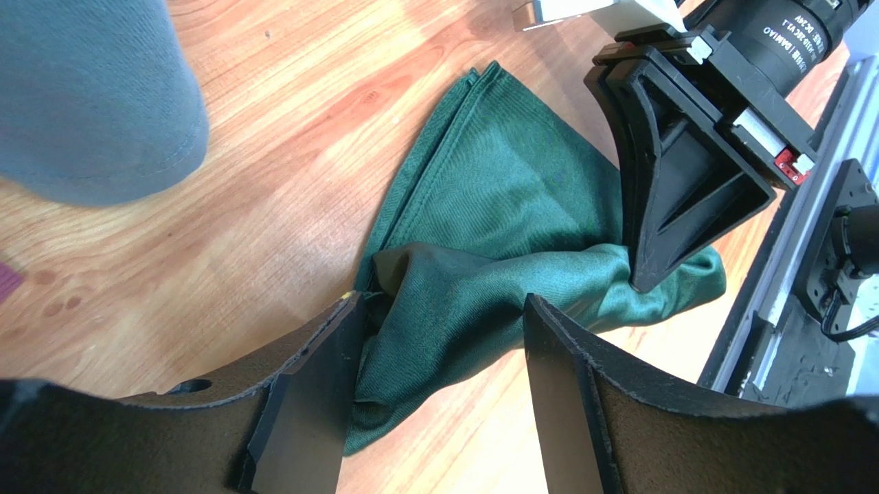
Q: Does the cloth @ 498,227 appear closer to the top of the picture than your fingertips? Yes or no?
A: yes
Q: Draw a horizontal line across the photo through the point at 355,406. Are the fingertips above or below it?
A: above
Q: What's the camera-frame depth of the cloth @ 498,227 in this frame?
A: 0.233 m
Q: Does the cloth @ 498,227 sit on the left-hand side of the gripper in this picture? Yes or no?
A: no
